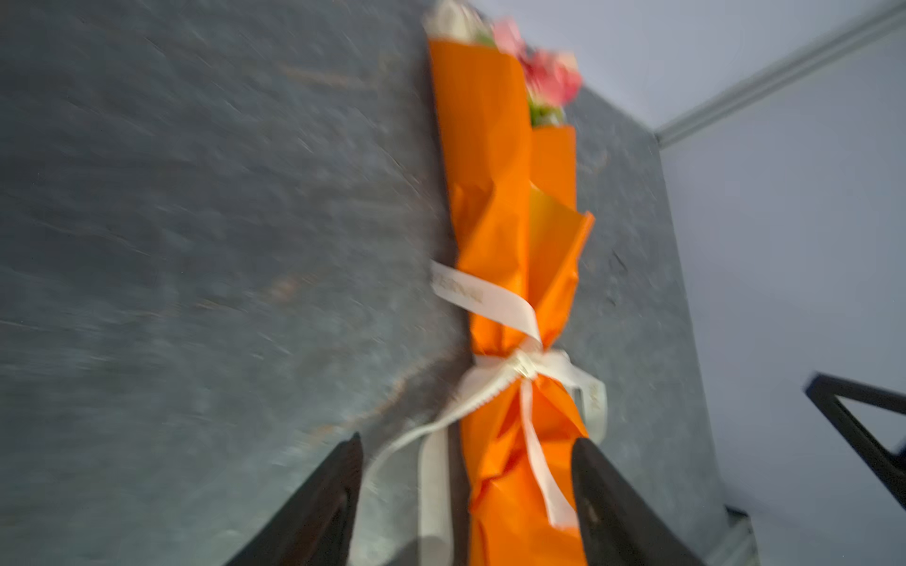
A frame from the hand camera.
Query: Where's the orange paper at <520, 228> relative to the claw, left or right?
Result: right
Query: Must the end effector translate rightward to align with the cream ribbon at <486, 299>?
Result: yes
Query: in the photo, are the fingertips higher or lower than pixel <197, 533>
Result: higher
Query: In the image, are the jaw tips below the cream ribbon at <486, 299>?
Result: yes
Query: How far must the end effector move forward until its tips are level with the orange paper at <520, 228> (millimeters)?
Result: 191 millimeters
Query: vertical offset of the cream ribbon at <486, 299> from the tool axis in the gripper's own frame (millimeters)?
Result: down: 45 millimeters
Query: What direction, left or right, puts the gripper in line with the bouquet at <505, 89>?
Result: right
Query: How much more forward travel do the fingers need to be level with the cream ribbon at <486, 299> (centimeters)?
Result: 16.6 centimeters
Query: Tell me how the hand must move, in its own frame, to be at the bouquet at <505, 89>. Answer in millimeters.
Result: right: 40 millimeters, up: 100 millimeters, forward: 225 millimeters
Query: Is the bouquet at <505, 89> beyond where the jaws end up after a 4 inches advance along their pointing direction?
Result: yes
